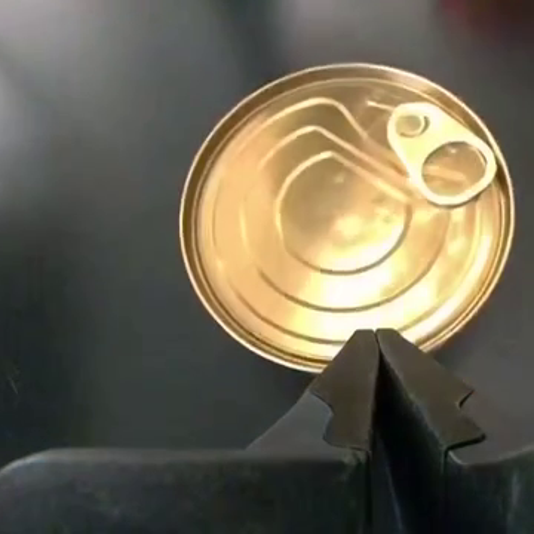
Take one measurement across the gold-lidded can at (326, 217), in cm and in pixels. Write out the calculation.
Physical size ≈ 7.7 cm
Opposite edges: (180, 245), (510, 182)
Size in the image = √((510 − 180)² + (245 − 182)²) = 336 px
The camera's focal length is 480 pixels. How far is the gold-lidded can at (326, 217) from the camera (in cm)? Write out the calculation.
Depth = focal length × physical size ÷ size in the image = 480 × 7.7 ÷ 336 = 11.0 cm
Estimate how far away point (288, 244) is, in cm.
11.1
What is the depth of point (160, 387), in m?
0.14
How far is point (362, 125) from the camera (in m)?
0.11
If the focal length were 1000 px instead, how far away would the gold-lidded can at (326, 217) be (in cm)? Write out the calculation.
Depth = focal length × physical size ÷ size in the image = 1000 × 7.7 ÷ 336 = 22.9 cm
